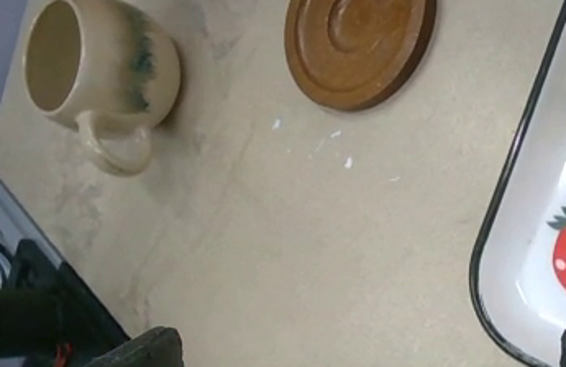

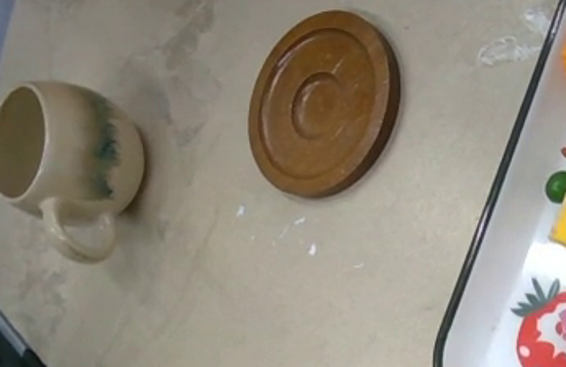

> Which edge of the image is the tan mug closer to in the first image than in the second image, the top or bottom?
top
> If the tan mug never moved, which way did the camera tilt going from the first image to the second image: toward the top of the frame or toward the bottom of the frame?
toward the top of the frame
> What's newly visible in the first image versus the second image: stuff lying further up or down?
down
